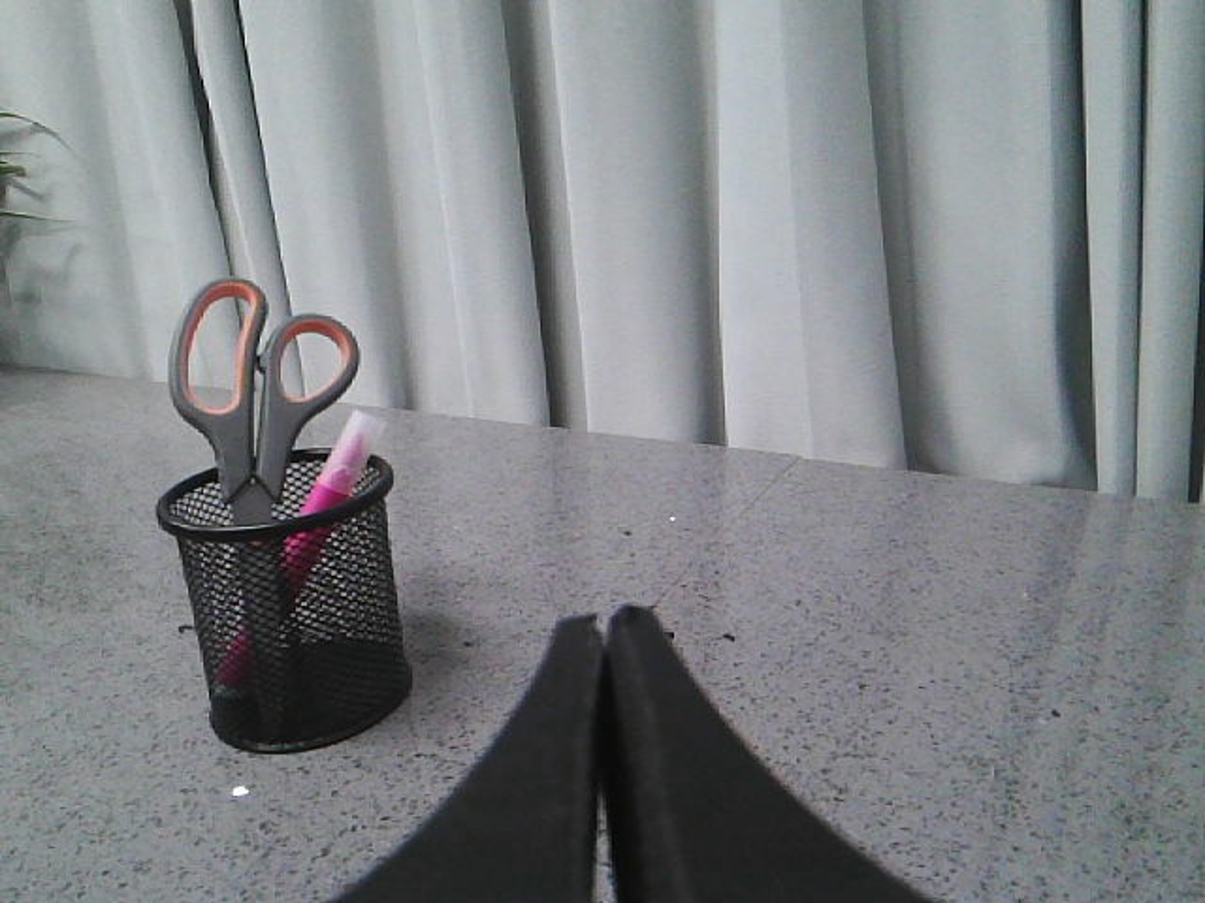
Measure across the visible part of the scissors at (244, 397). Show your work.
Actual span ≈ 6.1 cm
Edges: (172, 356), (299, 429)
Span in the image = √((299 - 172)² + (429 - 356)²) = 146 px
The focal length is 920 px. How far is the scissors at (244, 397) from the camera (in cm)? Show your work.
Depth = focal length × actual span / span in the image = 920 × 6.1 / 146 = 38.4 cm
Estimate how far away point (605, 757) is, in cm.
8.9
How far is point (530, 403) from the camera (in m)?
0.766
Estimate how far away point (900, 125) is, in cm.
60.9
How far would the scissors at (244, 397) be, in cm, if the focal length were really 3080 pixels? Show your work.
Depth = focal length × actual span / span in the image = 3080 × 6.1 / 146 = 128.7 cm
